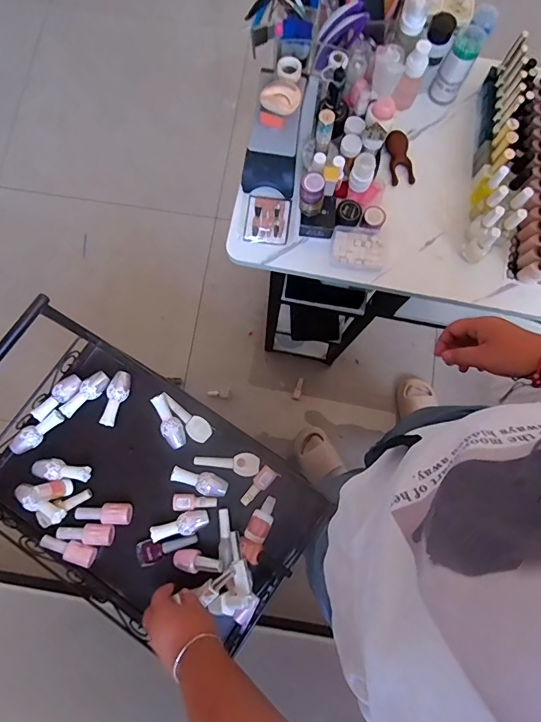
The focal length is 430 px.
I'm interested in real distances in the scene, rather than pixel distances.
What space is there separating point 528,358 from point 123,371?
586 mm

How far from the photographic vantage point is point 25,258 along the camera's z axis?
142.8 cm

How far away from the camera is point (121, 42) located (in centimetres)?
205.9

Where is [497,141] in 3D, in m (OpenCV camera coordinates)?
(0.341, -0.331, 0.662)

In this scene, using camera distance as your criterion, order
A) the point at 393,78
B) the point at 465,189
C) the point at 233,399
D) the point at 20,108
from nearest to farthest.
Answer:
the point at 393,78
the point at 465,189
the point at 233,399
the point at 20,108

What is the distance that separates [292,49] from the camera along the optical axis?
0.673m

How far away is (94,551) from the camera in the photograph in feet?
2.231

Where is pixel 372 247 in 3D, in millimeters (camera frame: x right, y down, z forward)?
(155, -173, 668)

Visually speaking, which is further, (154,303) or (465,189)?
(154,303)

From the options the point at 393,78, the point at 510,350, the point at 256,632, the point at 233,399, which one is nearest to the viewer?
the point at 510,350

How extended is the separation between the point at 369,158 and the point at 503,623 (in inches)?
23.47

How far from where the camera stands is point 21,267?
4.678ft

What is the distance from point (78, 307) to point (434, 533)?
1339mm

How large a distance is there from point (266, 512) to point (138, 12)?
2327 millimetres

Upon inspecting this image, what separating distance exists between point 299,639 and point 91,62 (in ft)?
8.432

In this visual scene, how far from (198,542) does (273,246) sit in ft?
1.581

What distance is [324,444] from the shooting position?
4.235 ft

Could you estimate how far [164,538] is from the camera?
66.6cm

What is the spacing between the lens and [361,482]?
19.35 inches

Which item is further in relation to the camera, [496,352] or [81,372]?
[81,372]

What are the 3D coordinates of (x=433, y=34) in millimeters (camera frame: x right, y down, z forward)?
(235, -472, 633)

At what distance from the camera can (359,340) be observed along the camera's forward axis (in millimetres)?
1387

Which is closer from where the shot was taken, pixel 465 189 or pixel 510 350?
pixel 510 350
